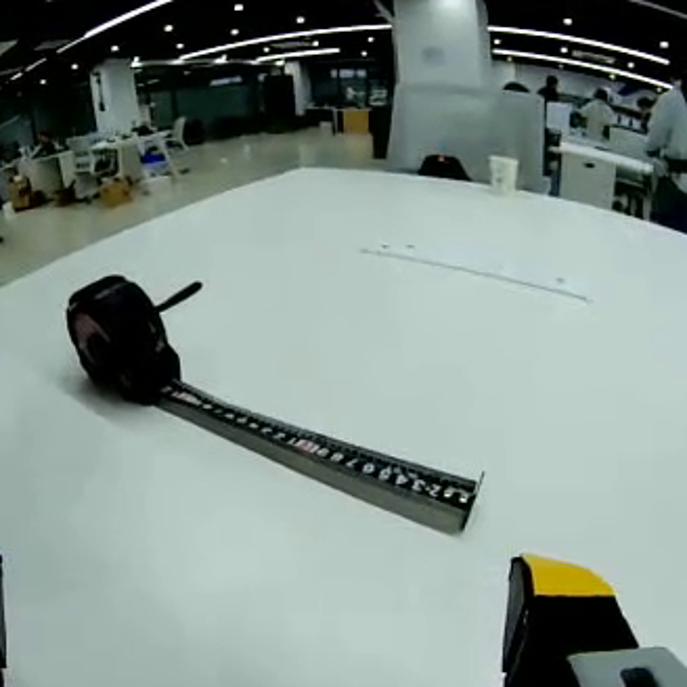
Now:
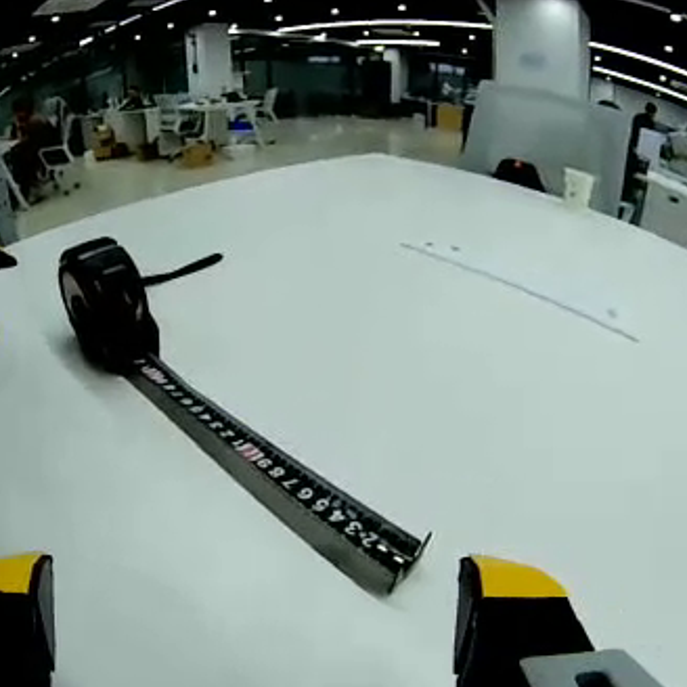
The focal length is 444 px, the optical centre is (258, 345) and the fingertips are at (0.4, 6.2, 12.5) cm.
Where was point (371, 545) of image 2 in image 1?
[438, 494]
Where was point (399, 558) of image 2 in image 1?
[462, 498]
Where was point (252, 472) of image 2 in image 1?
[313, 463]
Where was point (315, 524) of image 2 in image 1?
[382, 491]
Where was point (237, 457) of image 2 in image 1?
[295, 454]
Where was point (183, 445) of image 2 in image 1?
[237, 454]
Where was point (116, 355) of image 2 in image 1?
[141, 386]
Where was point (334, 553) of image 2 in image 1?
[403, 510]
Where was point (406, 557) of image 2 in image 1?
[468, 496]
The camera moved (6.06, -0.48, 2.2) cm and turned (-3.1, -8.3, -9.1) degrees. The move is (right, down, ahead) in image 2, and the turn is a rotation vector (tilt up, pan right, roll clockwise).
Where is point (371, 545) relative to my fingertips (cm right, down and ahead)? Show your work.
In image 1: (438, 494)
Lens distortion: too large to triangulate
Depth ≈ 17.4 cm
Right of the camera ≈ 4.9 cm
Down from the camera ≈ 8.7 cm
Offset = (right, down, depth) − fingertips = (4.9, 8.7, 17.4) − (0.4, 6.2, 12.5) = (4.5, 2.5, 4.9) cm
Between the fingers? no
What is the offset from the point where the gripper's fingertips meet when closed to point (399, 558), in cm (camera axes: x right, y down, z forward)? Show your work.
In image 1: (462, 498)
Lens distortion: too large to triangulate
Depth ≈ 16.7 cm
Right of the camera ≈ 6.0 cm
Down from the camera ≈ 9.1 cm
Offset = (right, down, depth) − fingertips = (6.0, 9.1, 16.7) − (0.4, 6.2, 12.5) = (5.6, 2.9, 4.2) cm
Between the fingers? no
